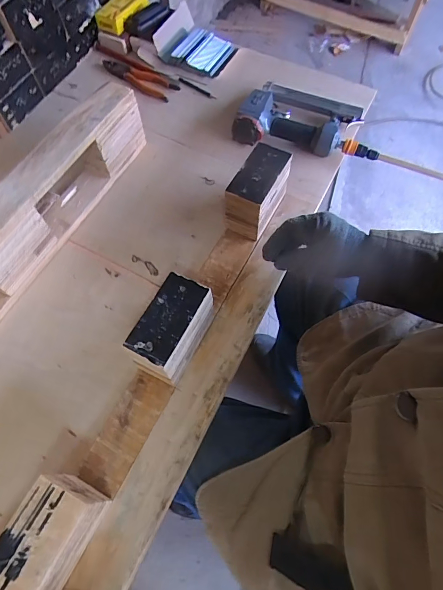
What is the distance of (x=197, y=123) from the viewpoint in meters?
0.73

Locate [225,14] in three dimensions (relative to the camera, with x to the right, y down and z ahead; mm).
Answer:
(18, -1191, 1544)

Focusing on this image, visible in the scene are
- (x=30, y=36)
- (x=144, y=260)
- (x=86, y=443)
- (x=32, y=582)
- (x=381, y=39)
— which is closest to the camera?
(x=32, y=582)

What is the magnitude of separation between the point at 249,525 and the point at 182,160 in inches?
23.71

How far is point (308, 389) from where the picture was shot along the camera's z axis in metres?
0.52

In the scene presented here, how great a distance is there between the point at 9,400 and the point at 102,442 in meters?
0.15

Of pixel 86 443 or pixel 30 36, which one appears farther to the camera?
pixel 30 36

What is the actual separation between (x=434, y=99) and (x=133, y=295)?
1.60 metres

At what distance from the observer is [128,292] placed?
58.6cm

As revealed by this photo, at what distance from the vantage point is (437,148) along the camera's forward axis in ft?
4.75

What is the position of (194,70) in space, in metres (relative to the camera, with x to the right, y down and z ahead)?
(-0.057, -0.474, 0.770)

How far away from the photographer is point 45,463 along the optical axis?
0.47 m

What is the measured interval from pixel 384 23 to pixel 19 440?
2.06m

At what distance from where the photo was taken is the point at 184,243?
2.046 feet

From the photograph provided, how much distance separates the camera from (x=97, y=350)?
544 mm

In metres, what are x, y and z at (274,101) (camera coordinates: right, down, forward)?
(0.105, -0.385, 0.725)

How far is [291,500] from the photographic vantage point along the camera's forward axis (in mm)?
423

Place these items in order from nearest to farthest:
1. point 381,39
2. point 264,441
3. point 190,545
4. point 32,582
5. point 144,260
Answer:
point 32,582
point 264,441
point 144,260
point 190,545
point 381,39

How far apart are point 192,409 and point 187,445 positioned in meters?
0.04

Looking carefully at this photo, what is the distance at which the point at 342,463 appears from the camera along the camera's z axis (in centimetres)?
37.7

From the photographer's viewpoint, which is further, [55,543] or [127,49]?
[127,49]

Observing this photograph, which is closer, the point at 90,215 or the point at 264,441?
the point at 264,441

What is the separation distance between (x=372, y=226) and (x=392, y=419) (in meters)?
1.11
